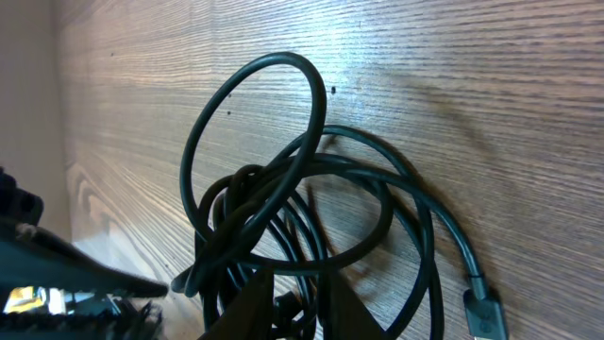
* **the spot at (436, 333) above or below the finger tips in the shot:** below
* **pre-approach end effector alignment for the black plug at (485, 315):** right by 8.4cm; down by 4.5cm
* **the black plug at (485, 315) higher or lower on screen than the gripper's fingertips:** lower
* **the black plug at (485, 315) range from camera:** 13.6cm
